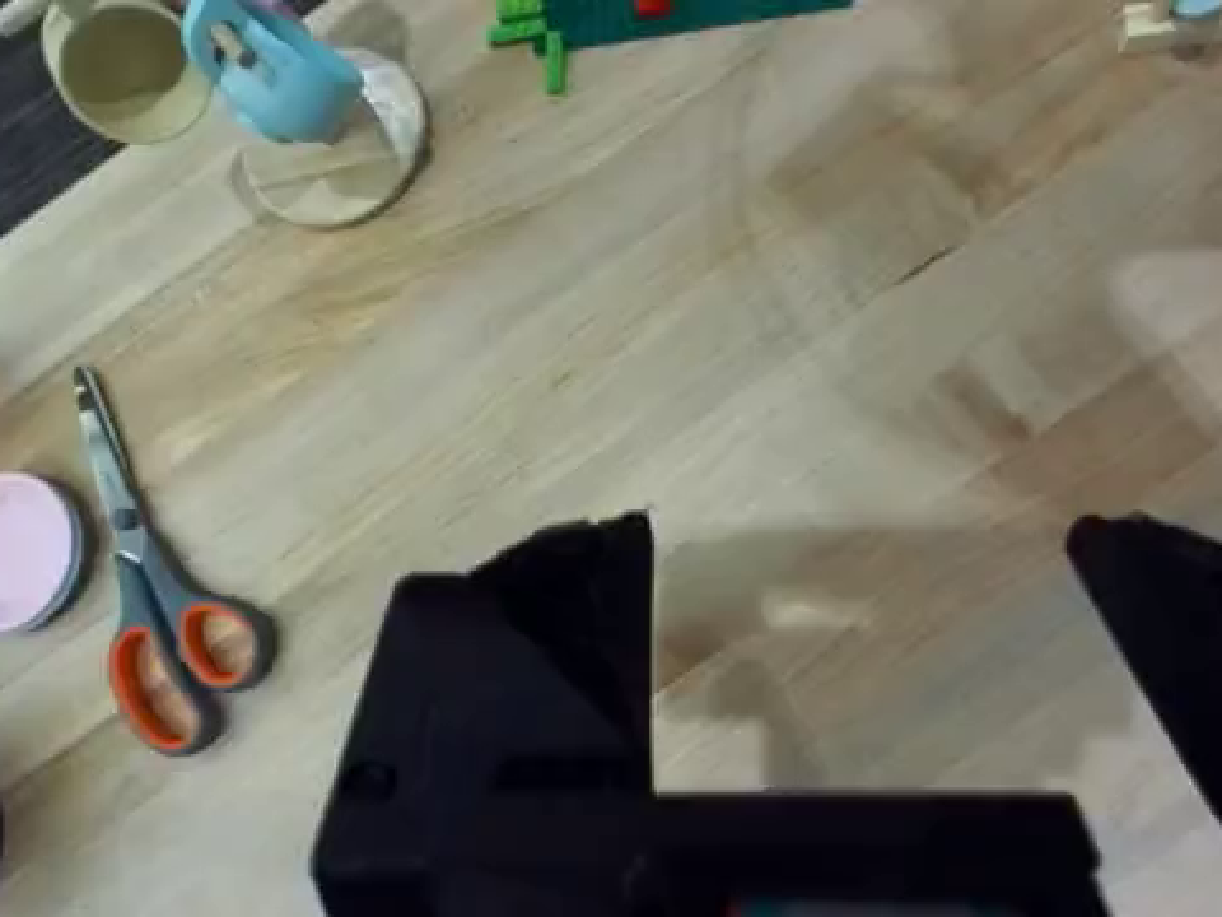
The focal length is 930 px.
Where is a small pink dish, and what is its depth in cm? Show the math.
Pixel: (6, 554)
Opposite edges: (10, 472), (10, 632)
Span in the image = 632 − 472 = 160 px
Physical span ≈ 8.0 cm
Depth = focal length × physical span ÷ span in the image = 930 × 8.0 ÷ 160 = 46.5 cm
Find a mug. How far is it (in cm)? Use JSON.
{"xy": [128, 64], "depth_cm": 36.7}
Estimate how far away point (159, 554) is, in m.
0.45
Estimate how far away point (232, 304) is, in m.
0.48
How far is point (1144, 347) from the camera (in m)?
0.40
